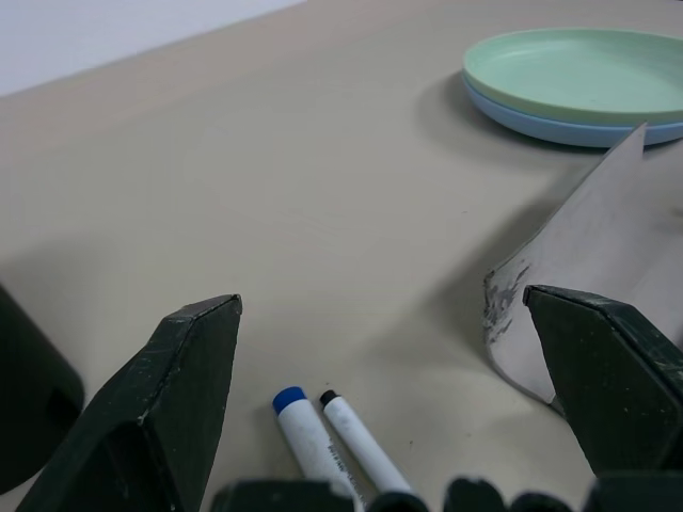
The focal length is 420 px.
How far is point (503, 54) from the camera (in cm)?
36.9
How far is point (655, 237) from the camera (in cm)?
20.9
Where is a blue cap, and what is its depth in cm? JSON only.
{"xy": [288, 395], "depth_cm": 14.7}
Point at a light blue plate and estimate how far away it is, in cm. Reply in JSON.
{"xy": [591, 136], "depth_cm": 25.4}
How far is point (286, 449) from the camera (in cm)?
14.4
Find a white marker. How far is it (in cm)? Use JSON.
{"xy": [345, 420], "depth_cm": 14.1}
